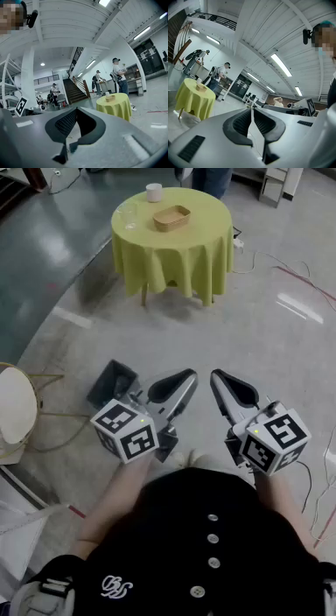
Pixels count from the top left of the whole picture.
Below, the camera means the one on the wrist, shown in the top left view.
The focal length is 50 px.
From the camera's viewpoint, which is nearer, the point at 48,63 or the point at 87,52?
the point at 87,52

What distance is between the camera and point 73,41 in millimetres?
1320

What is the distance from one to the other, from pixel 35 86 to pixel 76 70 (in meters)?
5.837

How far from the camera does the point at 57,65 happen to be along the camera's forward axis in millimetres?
6323

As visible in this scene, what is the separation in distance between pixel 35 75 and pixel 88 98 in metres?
7.786

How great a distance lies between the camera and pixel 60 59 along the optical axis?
6.442 meters

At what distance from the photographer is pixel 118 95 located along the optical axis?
2.805ft

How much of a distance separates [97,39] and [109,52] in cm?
131.4

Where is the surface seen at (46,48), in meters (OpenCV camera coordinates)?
(-1.160, -1.152, 1.057)

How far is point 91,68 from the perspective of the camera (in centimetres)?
430.5

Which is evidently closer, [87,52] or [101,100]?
[101,100]

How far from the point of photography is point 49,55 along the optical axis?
4520 millimetres

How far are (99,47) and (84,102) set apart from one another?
9.296 ft

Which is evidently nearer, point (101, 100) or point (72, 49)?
point (101, 100)

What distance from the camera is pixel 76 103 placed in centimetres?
274.3

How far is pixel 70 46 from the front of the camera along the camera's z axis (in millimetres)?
1426

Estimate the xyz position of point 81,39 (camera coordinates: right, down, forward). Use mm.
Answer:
(-40, -1687, 1484)
